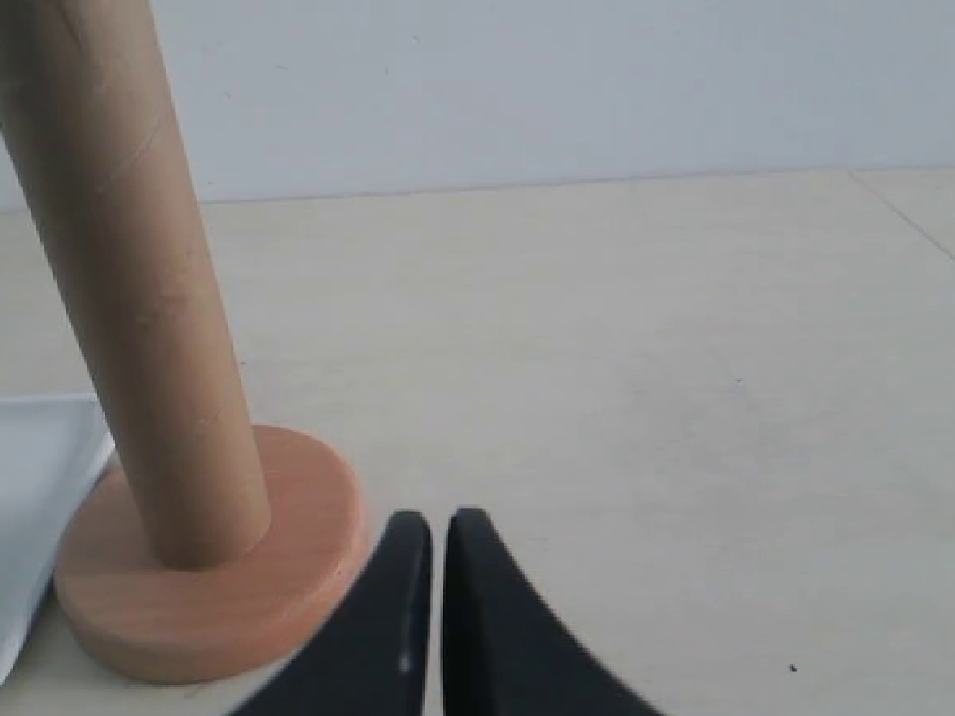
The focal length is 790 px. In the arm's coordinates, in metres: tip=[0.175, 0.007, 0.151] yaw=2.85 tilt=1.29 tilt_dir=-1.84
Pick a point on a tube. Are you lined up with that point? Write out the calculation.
Tube: at (133, 275)
Going straight down, the gripper lands: below the image
Gap right in the image ~ -0.094 m
Gap up in the image ~ 0.132 m
Image right, in the arm's axes = (cos(yaw), sin(yaw)) = (cos(2.85), sin(2.85)) = (-0.958, 0.287)
Image up, in the arm's axes = (-sin(yaw), cos(yaw)) = (-0.287, -0.958)
Move = gap right * image right + gap up * image up = -0.094 * (-0.958, 0.287) + 0.132 * (-0.287, -0.958) = (0.052, -0.153) m
Target = tip + move = (0.175, 0.007) + (0.052, -0.153) = (0.227, -0.146) m
Length of the move = sqrt(0.052**2 + (-0.153)**2) = 0.162 m
Lined up (within 0.02 m)? 0.162 >= 0.02, so no
